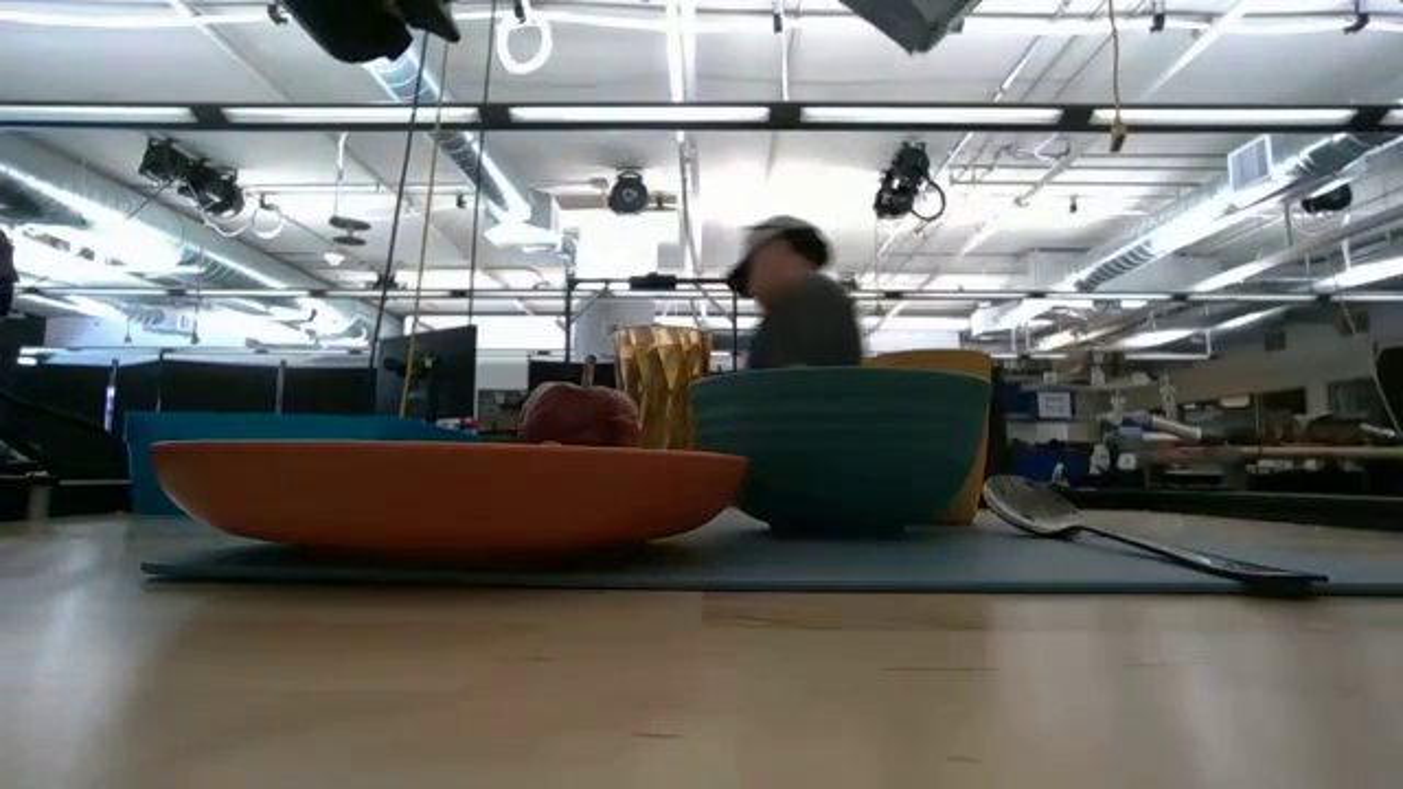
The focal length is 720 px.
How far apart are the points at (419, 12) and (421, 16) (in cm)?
0.4
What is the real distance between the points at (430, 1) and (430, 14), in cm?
0.9
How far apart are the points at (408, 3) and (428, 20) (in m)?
0.014
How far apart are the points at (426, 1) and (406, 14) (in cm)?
2.4
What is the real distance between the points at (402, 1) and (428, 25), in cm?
2.0
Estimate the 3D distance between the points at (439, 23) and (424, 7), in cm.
1.4
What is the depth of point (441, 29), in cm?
39.6
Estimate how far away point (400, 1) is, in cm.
38.0
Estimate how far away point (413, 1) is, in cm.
37.5
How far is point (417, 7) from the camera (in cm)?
38.1
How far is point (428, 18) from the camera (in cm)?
38.9
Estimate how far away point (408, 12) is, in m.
0.388
